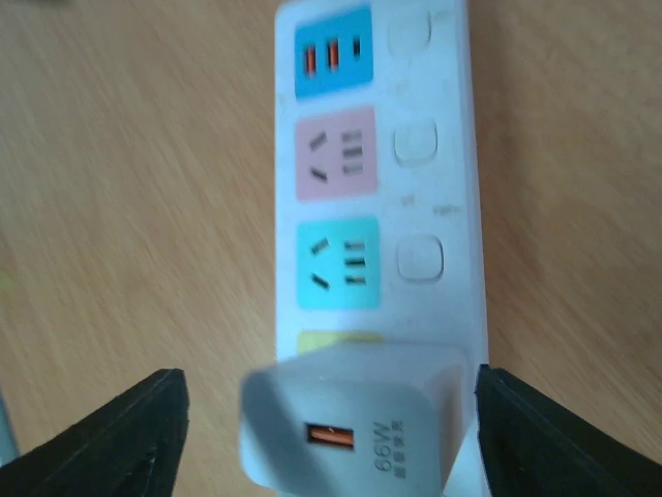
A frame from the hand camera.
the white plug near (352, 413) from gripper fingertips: 0.8 cm.
